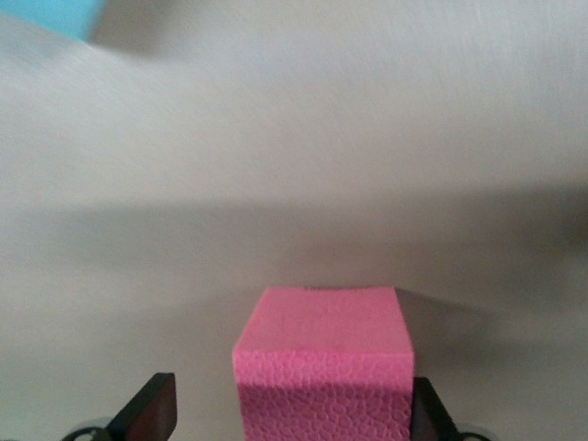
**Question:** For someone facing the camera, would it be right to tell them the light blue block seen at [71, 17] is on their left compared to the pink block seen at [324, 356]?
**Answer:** no

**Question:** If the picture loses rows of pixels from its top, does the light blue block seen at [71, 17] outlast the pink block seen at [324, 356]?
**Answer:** no

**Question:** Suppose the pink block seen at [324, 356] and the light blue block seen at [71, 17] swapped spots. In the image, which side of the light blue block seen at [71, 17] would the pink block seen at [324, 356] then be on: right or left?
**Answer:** left

